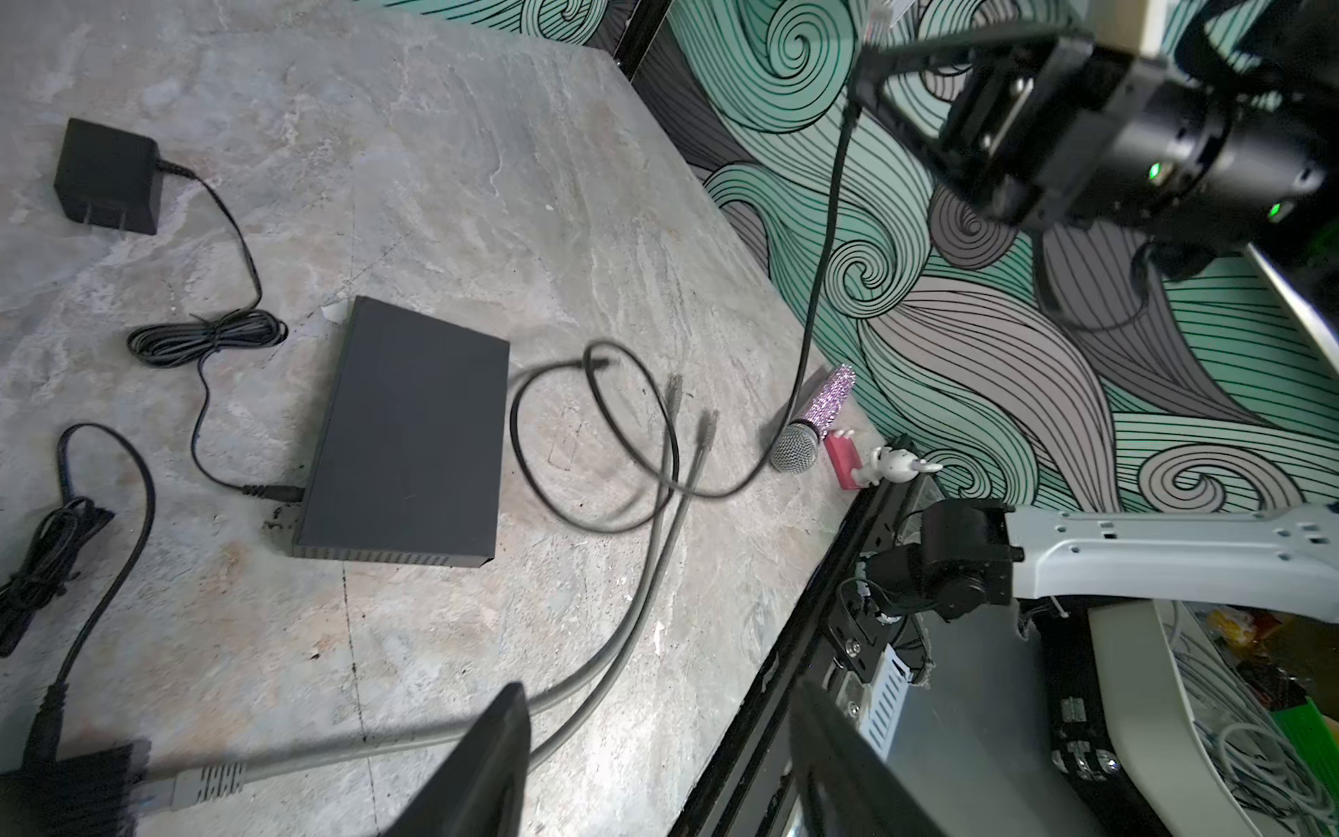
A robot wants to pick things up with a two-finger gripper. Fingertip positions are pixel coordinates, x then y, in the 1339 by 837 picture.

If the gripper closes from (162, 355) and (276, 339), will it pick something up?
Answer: No

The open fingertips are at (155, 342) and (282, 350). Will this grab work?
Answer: No

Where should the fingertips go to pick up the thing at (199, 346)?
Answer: [[206, 317], [232, 380]]

